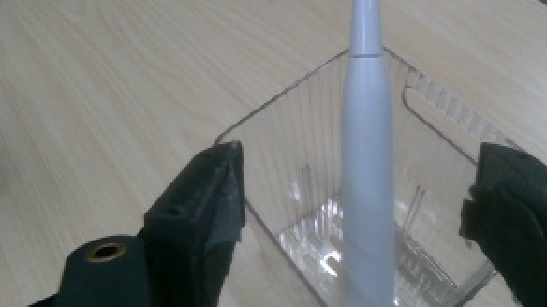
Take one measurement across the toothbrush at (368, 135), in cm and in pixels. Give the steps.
Real size ≈ 2.1 cm
Edge pixels: (344, 136), (393, 135)
Size in the image = √((393 - 344)² + (136 - 135)²) = 49 px
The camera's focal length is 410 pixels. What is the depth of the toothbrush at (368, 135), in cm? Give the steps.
Distance from the camera = focal length · real size / size in the image = 410 · 2.1 / 49 = 17.6 cm
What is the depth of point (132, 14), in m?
0.40
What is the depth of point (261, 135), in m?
0.19
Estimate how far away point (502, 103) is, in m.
0.33
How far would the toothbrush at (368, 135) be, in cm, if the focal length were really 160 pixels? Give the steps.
Distance from the camera = focal length · real size / size in the image = 160 · 2.1 / 49 = 6.9 cm
